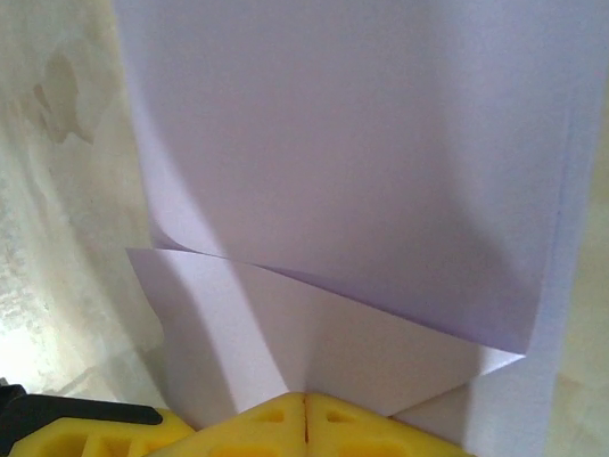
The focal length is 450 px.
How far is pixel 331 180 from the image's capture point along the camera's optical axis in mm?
71

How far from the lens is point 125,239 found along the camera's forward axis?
0.14m

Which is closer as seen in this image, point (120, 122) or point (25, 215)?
point (120, 122)

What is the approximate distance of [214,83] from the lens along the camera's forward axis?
0.09 m

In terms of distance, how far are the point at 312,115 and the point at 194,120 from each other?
0.03m

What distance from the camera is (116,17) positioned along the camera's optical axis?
0.352ft

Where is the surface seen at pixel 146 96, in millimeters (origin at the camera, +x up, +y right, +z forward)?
(30, -37, 104)

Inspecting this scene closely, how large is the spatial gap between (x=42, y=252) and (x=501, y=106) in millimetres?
214

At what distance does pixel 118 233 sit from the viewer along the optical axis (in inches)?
5.45

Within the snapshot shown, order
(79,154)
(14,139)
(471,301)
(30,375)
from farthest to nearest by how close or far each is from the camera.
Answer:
(30,375) > (14,139) > (79,154) > (471,301)

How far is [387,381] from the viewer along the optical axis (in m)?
0.07

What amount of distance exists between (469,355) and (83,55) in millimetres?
124

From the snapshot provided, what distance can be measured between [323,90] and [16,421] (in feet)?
0.37

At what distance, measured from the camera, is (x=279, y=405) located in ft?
0.27

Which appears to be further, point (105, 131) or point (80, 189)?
point (80, 189)

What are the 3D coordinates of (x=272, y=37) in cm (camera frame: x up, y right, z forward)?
(3.1, -0.5, 7.3)

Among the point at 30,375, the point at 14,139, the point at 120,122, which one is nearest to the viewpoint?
the point at 120,122

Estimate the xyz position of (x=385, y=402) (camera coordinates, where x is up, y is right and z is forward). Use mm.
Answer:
(-30, 14, 75)

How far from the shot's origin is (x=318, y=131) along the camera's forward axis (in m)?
0.07

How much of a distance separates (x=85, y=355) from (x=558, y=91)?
0.21 m

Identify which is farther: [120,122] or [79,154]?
[79,154]

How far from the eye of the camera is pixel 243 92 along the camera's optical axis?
0.08 metres
